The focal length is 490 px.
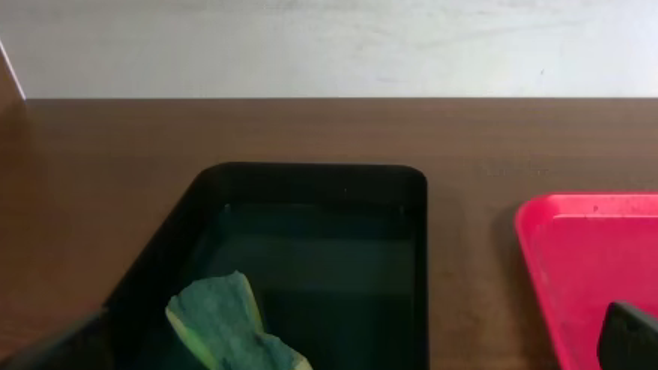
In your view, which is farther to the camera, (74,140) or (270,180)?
(74,140)

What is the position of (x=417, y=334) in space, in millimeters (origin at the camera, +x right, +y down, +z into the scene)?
(54, 91, 296)

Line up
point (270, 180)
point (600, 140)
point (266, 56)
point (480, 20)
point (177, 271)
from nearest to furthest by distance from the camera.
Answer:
point (177, 271) < point (270, 180) < point (600, 140) < point (480, 20) < point (266, 56)

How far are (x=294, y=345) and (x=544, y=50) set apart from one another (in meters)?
0.440

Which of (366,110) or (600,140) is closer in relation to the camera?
(600,140)

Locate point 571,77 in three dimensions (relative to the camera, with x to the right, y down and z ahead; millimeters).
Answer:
(289, -128, 552)

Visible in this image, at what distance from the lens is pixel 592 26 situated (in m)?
0.516

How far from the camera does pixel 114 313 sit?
0.971ft

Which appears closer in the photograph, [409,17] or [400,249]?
[400,249]

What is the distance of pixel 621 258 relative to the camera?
336mm

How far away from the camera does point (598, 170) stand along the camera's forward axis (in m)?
0.433

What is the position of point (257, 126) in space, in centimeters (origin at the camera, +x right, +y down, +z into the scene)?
(-8.2, -6.8, 56.5)

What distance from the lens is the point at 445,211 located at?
400 millimetres

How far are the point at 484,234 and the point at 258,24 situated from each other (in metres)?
0.368

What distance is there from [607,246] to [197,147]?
1.316 feet

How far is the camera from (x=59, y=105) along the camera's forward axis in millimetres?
660

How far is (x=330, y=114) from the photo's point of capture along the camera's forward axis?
57.3 cm

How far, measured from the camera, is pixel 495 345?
288 millimetres

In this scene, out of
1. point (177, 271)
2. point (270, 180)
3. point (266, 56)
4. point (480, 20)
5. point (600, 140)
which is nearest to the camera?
point (177, 271)

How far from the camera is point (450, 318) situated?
0.309 meters

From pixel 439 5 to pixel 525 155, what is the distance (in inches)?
7.77

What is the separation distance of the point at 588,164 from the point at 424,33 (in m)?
0.233

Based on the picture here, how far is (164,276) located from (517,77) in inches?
17.53
